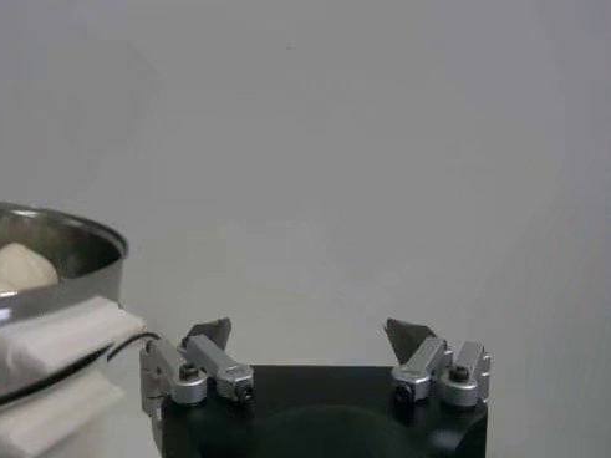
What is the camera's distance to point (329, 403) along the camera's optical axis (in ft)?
0.474

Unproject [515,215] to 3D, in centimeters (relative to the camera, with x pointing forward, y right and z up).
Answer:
(46.4, 23.5, 1.4)

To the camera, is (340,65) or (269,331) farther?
(269,331)

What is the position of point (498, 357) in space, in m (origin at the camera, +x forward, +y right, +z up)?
(0.491, 0.230, -0.154)

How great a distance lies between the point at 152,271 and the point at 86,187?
0.588 ft

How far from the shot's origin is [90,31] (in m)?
0.611

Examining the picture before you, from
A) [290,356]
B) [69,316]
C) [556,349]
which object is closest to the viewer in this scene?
[69,316]

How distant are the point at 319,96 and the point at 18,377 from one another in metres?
0.428

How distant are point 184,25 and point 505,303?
55.5 cm

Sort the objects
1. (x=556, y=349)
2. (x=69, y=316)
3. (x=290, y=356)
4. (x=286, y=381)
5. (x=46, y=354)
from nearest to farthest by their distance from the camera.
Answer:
(x=286, y=381), (x=46, y=354), (x=69, y=316), (x=556, y=349), (x=290, y=356)

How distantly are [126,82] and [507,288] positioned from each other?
593 mm

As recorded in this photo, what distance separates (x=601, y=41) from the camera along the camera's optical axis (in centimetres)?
42.4

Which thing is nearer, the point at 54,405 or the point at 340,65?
the point at 54,405

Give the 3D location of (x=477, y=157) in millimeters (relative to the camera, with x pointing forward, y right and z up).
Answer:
(468, 194, 81)

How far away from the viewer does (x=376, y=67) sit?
49.5 cm

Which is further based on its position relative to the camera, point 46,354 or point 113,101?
point 113,101

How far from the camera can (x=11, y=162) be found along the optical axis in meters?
0.681

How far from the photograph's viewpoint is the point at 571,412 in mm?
475

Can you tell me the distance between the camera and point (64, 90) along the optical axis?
636 millimetres

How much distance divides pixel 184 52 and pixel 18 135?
1.134 feet

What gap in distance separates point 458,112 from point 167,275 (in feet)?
1.508

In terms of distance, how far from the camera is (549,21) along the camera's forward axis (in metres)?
0.437

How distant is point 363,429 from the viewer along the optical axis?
0.129m
